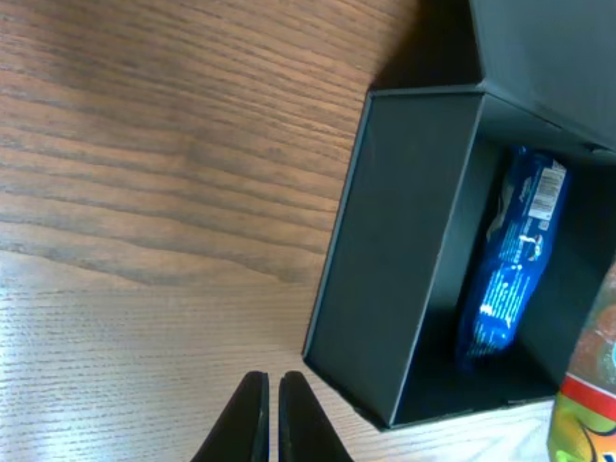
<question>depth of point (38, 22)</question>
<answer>Approx. 175 millimetres</answer>
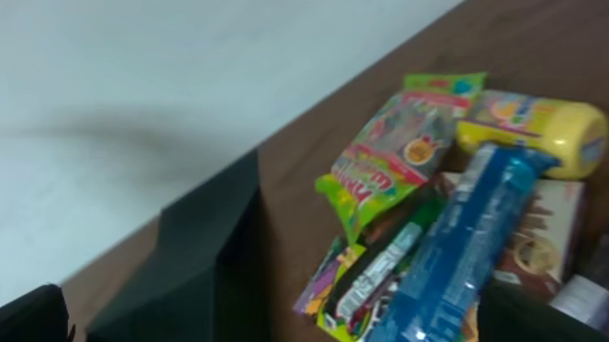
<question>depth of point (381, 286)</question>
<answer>Approx. 320 millimetres</answer>
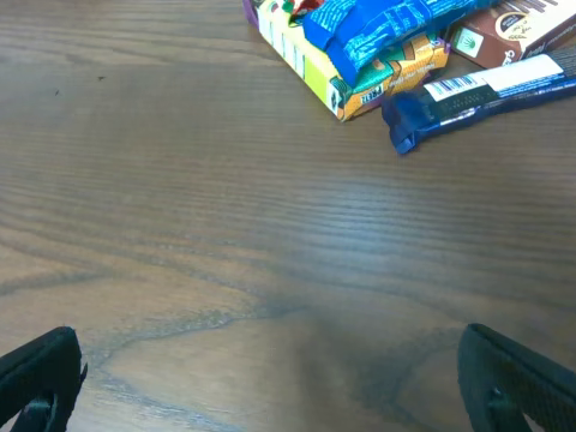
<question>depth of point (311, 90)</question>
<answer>Approx. 271 millimetres</answer>
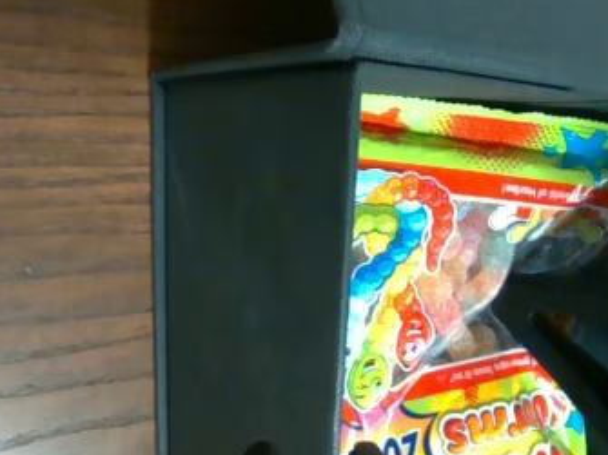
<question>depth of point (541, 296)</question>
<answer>Approx. 214 millimetres</answer>
